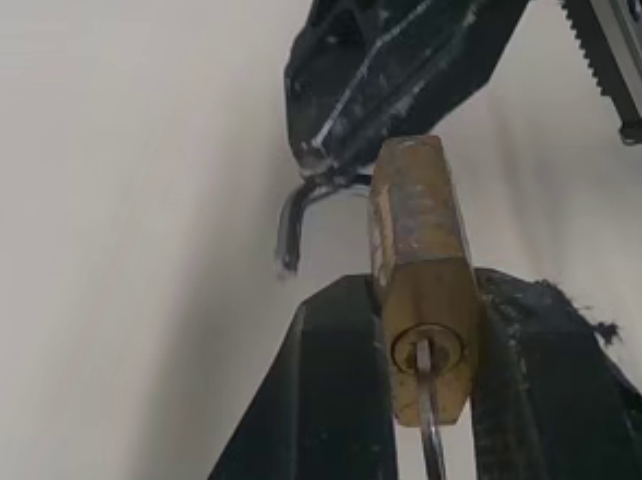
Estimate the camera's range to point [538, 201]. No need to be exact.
Approximately 35 cm.
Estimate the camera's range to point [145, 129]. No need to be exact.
Approximately 36 cm.
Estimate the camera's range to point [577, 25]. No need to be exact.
Approximately 16 cm.
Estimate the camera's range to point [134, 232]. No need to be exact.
Approximately 31 cm.
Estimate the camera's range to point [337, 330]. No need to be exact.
Approximately 8 cm.
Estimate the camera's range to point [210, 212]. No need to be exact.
Approximately 32 cm.
